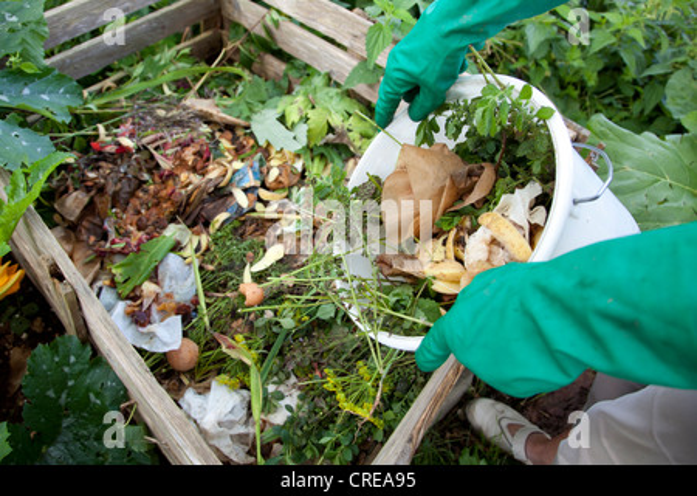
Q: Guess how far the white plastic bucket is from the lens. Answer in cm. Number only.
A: 62
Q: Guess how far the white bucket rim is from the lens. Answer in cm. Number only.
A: 62
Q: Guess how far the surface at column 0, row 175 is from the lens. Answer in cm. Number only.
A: 86
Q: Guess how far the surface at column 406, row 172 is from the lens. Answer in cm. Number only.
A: 77
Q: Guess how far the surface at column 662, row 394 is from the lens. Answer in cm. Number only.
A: 68
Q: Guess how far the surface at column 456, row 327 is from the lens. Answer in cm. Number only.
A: 63
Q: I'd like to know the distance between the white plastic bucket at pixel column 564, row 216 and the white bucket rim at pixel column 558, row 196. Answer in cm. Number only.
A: 2
